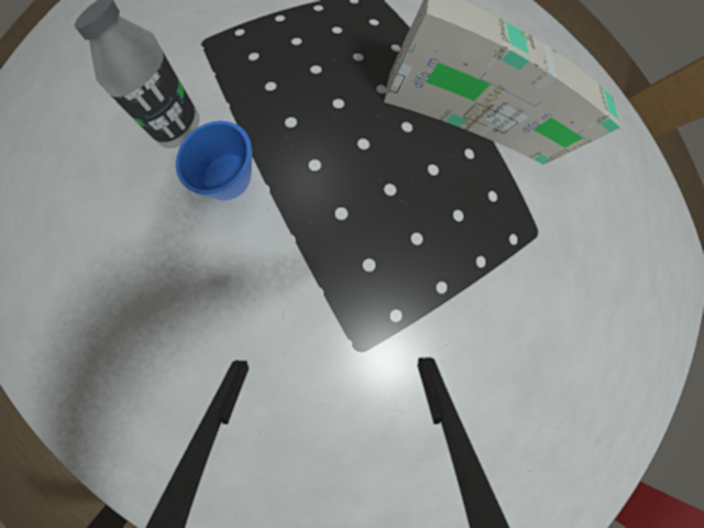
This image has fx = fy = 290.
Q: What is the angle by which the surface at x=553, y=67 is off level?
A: Approximately 1 degree
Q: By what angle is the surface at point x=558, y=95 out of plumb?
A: Approximately 0 degrees
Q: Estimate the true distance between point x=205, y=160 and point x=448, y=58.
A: Approximately 9.3 in
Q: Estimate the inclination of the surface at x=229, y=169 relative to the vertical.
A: Approximately 90 degrees
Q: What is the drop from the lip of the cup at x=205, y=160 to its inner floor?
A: Approximately 1.8 in
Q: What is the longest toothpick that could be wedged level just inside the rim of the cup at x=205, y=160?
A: Approximately 2.3 in
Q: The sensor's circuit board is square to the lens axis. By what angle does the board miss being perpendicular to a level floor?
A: Approximately 81 degrees
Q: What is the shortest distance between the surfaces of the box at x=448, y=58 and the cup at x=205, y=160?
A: Approximately 5.9 in
